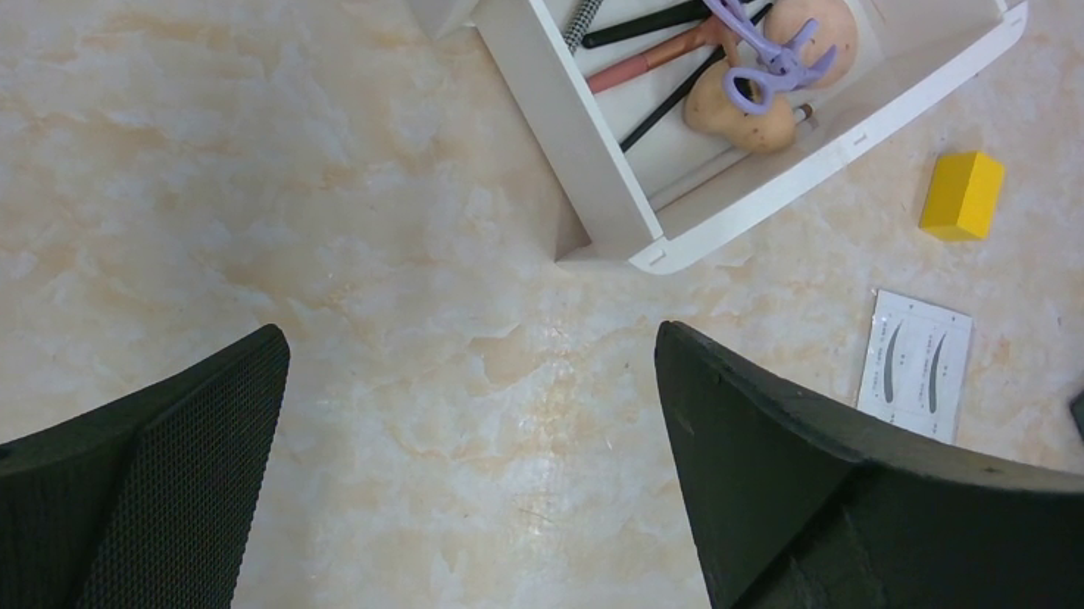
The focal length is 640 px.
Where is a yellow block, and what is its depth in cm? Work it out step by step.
Position in the image: (961, 205)
Edges: (951, 240), (975, 152)
Span in pixels = √((975 - 951)² + (240 - 152)²) = 91 px
Real span ≈ 5.5 cm
Distance from the camera = focal length × real span / span in pixels = 640 × 5.5 / 91 = 38.7 cm
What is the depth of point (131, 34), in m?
0.282
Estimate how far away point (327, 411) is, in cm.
30.2
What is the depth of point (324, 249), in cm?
30.3
